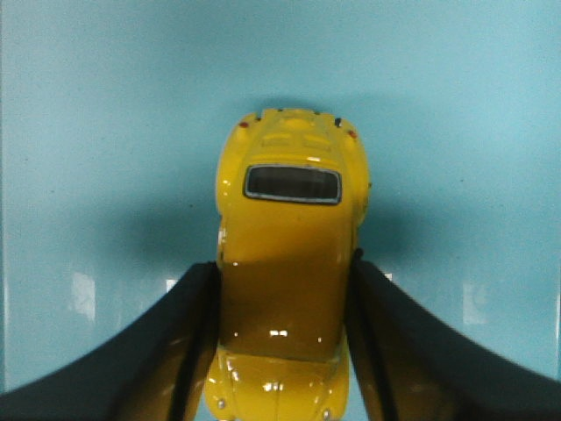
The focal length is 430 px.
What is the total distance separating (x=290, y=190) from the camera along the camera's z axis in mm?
116

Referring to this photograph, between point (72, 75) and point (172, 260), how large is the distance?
78 mm

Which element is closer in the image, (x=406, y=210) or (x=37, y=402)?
(x=37, y=402)

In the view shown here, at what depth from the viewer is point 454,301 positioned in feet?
0.55

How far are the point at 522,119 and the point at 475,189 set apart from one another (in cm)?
3.2

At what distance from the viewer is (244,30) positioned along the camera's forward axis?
0.534 feet

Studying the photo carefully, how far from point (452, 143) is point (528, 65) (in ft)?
0.14

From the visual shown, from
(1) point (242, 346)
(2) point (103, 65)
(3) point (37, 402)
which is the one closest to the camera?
(3) point (37, 402)

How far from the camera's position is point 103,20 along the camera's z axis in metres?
0.16

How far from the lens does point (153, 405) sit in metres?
0.07

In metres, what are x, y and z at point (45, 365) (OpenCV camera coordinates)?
(-0.089, 0.066, 0.164)

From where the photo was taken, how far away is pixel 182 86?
0.16m

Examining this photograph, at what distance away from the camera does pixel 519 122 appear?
16.6 cm

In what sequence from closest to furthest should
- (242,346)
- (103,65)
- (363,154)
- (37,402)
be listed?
(37,402) → (242,346) → (363,154) → (103,65)

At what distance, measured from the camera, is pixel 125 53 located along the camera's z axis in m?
0.16

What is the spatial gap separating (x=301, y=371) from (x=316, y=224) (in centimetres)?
3.8

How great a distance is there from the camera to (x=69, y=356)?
0.16 m

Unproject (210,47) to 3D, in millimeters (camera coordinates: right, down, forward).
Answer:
(-27, -54, 163)

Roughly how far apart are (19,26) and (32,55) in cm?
1.2

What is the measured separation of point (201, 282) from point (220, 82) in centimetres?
8.6

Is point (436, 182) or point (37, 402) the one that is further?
point (436, 182)

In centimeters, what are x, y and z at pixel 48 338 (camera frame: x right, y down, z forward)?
(-8.8, 5.6, 16.4)

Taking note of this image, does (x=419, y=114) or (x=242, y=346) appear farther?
(x=419, y=114)
